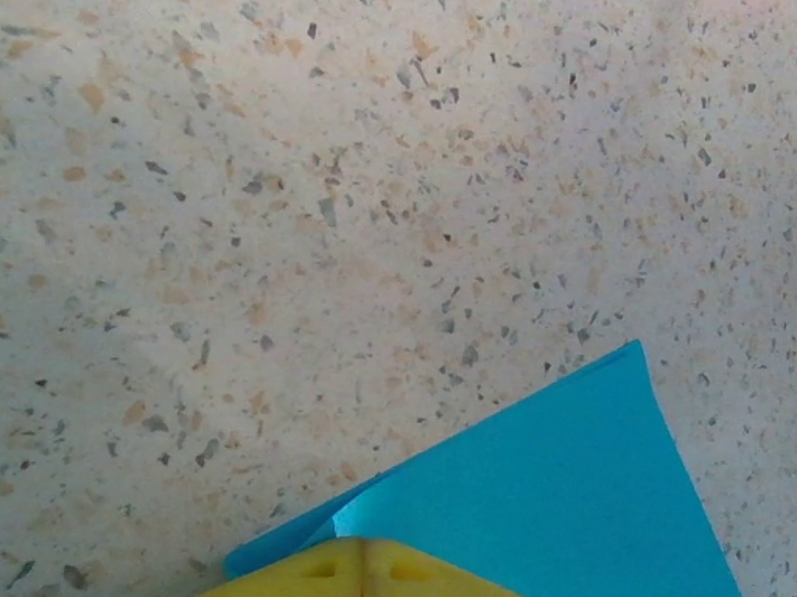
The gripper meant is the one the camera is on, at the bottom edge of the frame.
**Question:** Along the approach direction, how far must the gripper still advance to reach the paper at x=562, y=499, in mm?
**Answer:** 26 mm.

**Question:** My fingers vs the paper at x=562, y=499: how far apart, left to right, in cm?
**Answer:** Right by 3.9 cm.

